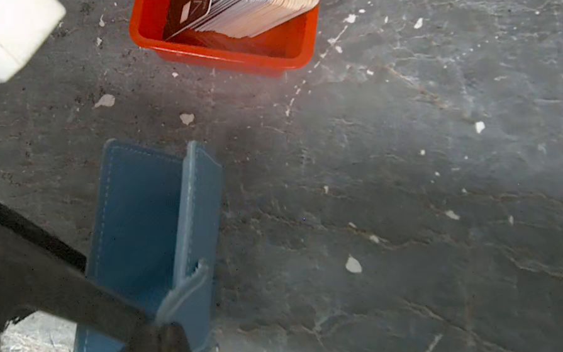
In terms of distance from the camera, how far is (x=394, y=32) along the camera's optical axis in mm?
266

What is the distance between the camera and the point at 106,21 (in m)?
0.25

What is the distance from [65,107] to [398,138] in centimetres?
19.3

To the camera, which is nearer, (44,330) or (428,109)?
(44,330)

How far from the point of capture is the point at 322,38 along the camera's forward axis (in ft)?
0.85

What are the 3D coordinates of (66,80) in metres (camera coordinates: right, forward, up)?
(-0.133, 0.237, 0.054)

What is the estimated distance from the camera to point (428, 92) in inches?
10.35

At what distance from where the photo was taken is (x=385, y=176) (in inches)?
9.97

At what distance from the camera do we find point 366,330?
0.24 m

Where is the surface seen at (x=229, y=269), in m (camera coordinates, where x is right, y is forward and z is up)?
(-0.030, 0.236, -0.045)

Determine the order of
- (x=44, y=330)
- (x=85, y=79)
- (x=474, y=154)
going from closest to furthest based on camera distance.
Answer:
(x=44, y=330) → (x=85, y=79) → (x=474, y=154)

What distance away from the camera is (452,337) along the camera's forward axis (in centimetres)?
24.6

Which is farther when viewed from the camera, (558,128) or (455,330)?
(558,128)

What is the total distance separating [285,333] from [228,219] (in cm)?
5.8

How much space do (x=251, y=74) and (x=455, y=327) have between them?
0.15m

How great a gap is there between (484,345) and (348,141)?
105 mm

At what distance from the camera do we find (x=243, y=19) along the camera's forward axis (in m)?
0.23

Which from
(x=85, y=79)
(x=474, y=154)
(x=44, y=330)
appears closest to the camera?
(x=44, y=330)

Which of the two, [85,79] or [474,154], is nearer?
[85,79]

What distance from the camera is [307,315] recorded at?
0.24m

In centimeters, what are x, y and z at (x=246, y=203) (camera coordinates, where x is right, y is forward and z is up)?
(-2.1, 24.2, -1.3)

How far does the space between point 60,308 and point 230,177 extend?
5.68 inches

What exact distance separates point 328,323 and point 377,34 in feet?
0.50
